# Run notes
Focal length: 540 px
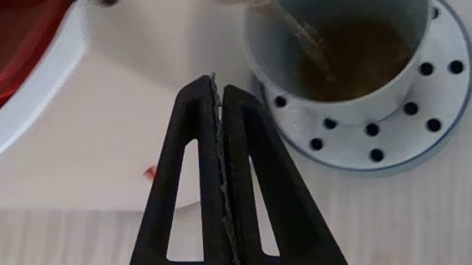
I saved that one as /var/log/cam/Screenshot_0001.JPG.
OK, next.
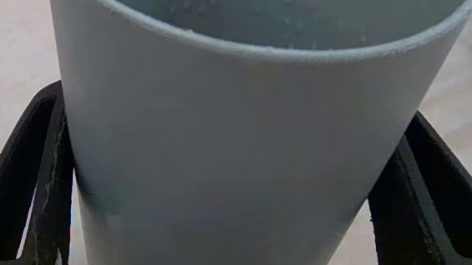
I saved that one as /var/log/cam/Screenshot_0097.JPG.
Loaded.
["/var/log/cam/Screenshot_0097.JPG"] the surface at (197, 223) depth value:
3.6 inches
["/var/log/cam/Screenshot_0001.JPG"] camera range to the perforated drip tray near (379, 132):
12.9 inches
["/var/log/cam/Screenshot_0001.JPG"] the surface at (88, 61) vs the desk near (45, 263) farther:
the desk near (45, 263)
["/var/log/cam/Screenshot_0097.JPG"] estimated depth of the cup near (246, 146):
3.0 inches
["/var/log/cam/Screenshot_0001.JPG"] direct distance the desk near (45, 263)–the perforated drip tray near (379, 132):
11.1 inches
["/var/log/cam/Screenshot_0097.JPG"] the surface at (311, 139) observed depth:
3.0 inches
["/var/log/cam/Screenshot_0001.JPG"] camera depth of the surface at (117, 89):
7.9 inches
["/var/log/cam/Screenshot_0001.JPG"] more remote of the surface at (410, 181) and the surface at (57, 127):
the surface at (410, 181)
